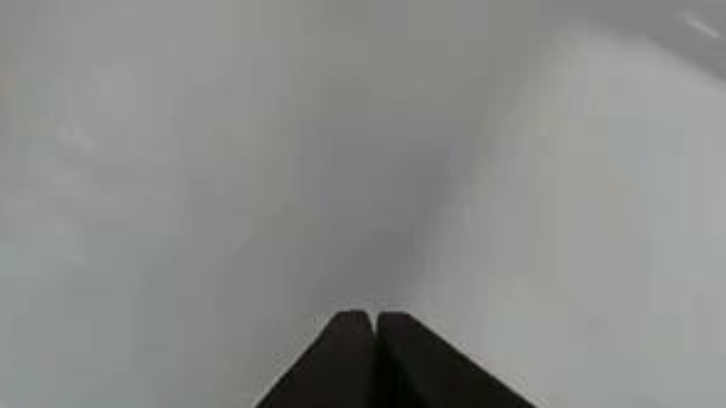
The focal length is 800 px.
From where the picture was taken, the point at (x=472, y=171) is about 28 cm away.
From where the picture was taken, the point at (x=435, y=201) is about 27 cm away.
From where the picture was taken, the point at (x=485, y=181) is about 28 cm away.
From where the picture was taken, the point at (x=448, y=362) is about 9 cm away.
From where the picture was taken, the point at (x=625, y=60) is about 33 cm away.
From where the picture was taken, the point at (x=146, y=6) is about 25 cm away.
